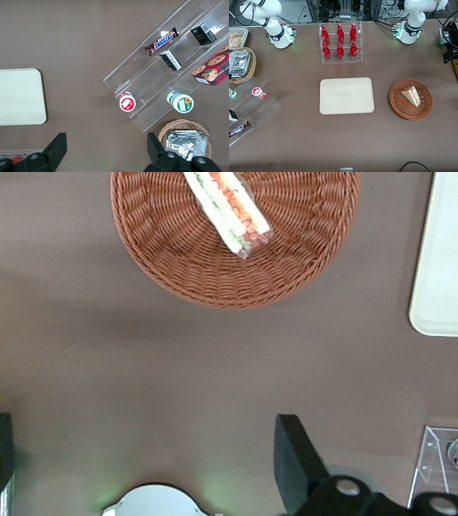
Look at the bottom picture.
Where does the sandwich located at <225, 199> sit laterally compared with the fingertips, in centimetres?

6.5 centimetres right.

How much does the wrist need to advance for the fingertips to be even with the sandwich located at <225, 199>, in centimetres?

34.9 centimetres.

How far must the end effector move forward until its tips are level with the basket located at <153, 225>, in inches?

17.4 inches.

